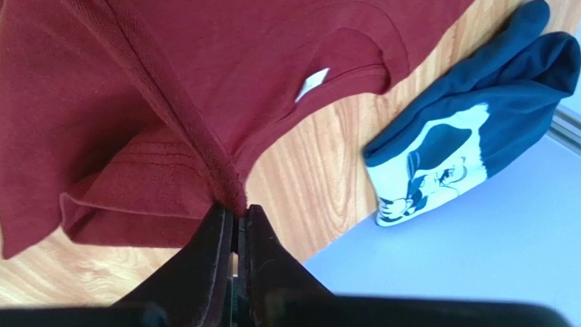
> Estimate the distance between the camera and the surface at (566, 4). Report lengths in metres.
Roughly 0.531 m.
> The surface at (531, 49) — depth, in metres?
That's 0.480 m.
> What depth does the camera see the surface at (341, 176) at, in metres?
0.478 m or so.
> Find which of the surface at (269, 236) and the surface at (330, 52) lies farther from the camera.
The surface at (330, 52), by depth.
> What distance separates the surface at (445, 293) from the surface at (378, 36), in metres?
approx 0.332 m
